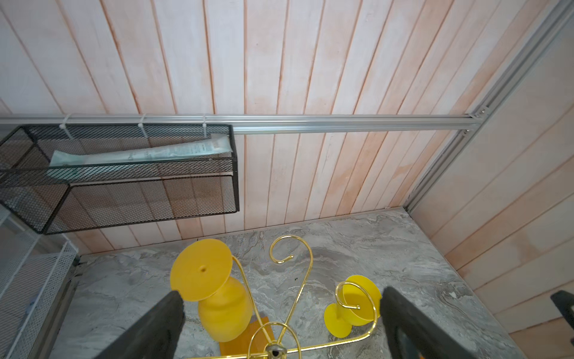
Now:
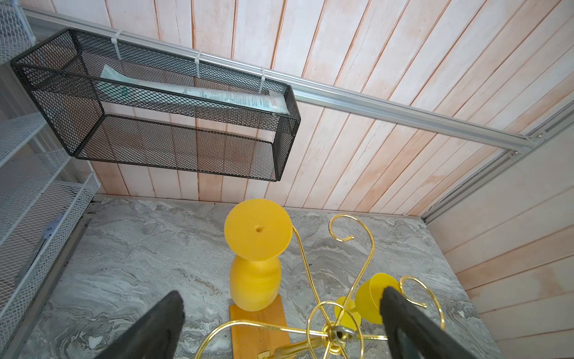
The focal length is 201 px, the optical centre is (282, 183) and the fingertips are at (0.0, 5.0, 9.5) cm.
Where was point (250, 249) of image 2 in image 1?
[193, 290]
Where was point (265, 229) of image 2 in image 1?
[208, 268]
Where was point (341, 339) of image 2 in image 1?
[279, 358]
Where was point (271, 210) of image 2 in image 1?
[212, 249]
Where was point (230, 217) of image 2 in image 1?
[176, 263]
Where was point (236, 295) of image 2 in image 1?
[209, 330]
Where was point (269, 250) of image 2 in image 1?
[211, 287]
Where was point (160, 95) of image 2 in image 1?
[106, 167]
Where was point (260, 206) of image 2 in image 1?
[203, 246]
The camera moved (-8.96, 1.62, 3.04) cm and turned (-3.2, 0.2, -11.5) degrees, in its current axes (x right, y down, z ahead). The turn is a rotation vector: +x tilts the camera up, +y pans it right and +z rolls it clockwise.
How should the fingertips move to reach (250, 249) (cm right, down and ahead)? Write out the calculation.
Match in image 1: (193, 290)
Lens distortion: small
Without the rotation = (193, 290) rotated by (3.2, -0.2, 11.5) degrees = (176, 257)
Disparity in x = 176 − 250 = -74 px
Pixels from centre = 176 − 282 = -106 px
Depth = (focal length × move right − pixels from centre × move ahead) / disparity = (201 × (-8.96) − (-106) × 3.04) / (-74) = (-1800.96 − (-322.24)) / (-74) = -1478.72 / (-74) = 20.0 cm
Right of the camera ≈ -3.2 cm
Down from the camera ≈ 6.1 cm
From the fingertips = (right, down, depth) − fingertips = (-3.2, 6.1, 20.0) − (0.0, 5.0, 9.5) = (-3.2, 1.1, 10.5) cm
Between the fingers? no
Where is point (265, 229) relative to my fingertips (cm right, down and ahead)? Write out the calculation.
Match in image 1: (208, 268)
Lens distortion: small
Without the rotation = (208, 268) rotated by (3.2, -0.2, 11.5) degrees = (195, 239)
Disparity in x = 195 − 265 = -70 px
Pixels from centre = 195 − 282 = -87 px
Depth = (focal length × move right − pixels from centre × move ahead) / disparity = (201 × (-8.96) − (-87) × 3.04) / (-70) = (-1800.96 − (-264.48)) / (-70) = -1536.48 / (-70) = 21.9 cm
Right of the camera ≈ -1.9 cm
Down from the camera ≈ 4.7 cm
From the fingertips = (right, down, depth) − fingertips = (-1.9, 4.7, 21.9) − (0.0, 5.0, 9.5) = (-1.9, -0.3, 12.4) cm
Between the fingers? no
